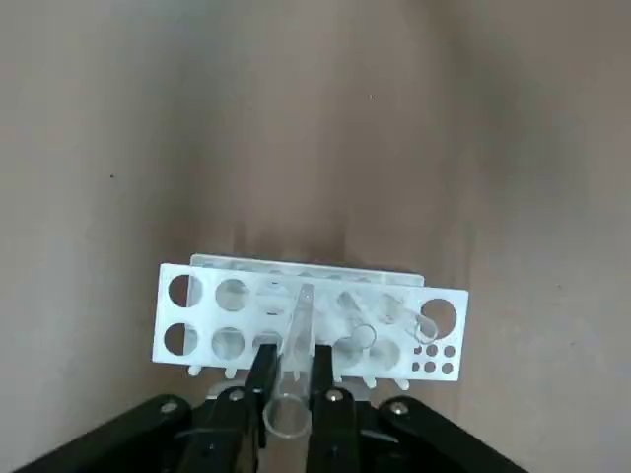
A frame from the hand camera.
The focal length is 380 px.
Q1. Let me know whether the spot at pixel <207, 63> is farther from the camera than 500 mm. Yes or no?
A1. no

Q2. Camera distance of the spot at pixel <79, 319>? Give it in mm. A rough figure will do.
A2. 348

Q3. How far into the scene is the spot at pixel <507, 439>, counting from the camera? Give it in mm. A rough figure will do.
A3. 394

